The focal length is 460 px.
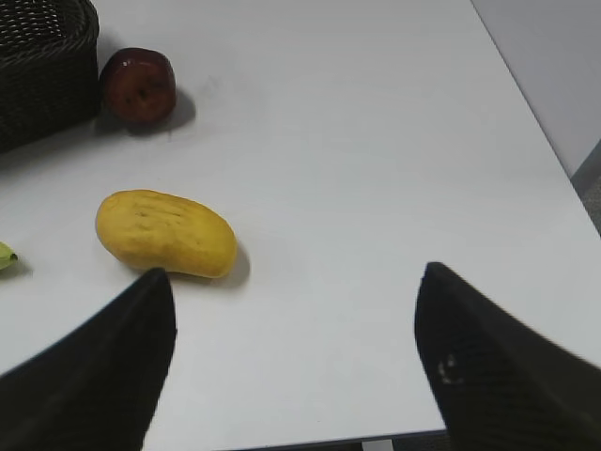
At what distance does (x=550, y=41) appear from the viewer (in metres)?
0.441

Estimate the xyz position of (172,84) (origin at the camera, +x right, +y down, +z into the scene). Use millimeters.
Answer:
(-126, -120, 447)

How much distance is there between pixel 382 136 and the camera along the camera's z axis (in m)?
0.456

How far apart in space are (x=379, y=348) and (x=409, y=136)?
0.217m

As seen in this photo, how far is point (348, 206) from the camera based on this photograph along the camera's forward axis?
40.6 cm

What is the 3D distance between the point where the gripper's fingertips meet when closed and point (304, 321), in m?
0.231

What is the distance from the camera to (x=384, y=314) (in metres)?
0.347

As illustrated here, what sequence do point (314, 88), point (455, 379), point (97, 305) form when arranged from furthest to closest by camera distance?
point (314, 88)
point (97, 305)
point (455, 379)

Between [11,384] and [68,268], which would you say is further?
[68,268]

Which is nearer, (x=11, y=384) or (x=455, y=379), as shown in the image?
(x=11, y=384)

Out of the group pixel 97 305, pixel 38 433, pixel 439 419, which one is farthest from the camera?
pixel 97 305

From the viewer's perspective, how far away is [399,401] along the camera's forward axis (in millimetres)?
311

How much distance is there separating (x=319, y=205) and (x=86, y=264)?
0.649ft

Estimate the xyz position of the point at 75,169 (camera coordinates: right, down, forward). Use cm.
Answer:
(-21.2, -3.6, 43.4)

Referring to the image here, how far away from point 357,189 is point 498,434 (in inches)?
13.50

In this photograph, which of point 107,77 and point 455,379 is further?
point 107,77

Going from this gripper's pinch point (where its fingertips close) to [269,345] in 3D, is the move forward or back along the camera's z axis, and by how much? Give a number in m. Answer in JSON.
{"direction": "forward", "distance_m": 0.213}

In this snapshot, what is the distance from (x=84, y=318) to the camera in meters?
0.347

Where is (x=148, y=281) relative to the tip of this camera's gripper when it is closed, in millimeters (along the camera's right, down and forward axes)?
(-35, -8, -13)

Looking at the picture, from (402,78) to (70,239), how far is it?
14.43 inches

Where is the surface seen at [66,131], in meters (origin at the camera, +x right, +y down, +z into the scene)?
(-0.235, -0.077, 0.462)

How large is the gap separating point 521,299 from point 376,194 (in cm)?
14.3

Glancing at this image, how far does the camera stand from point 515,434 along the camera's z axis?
7.4cm

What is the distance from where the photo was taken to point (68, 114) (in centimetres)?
44.5

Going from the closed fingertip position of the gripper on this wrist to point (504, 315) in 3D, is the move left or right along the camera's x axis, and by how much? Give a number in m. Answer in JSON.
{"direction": "right", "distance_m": 0.042}

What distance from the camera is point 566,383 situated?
0.070m

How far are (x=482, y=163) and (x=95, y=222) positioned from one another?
0.341 metres
